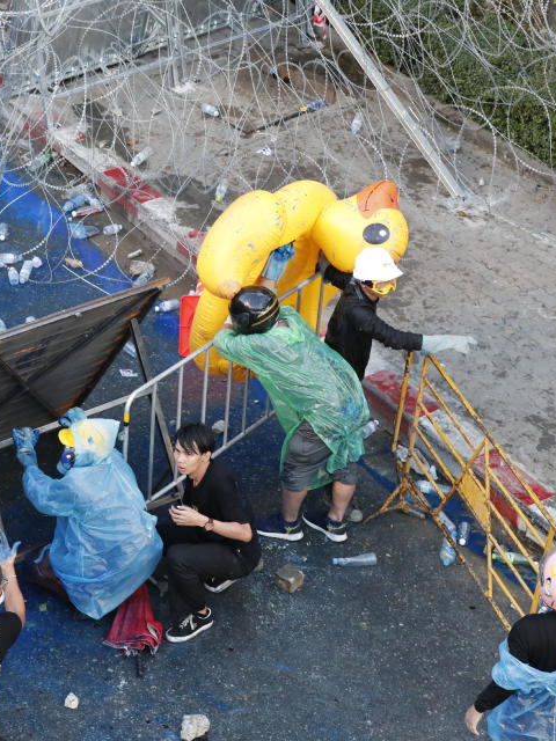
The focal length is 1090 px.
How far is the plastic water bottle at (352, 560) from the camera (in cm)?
608.6
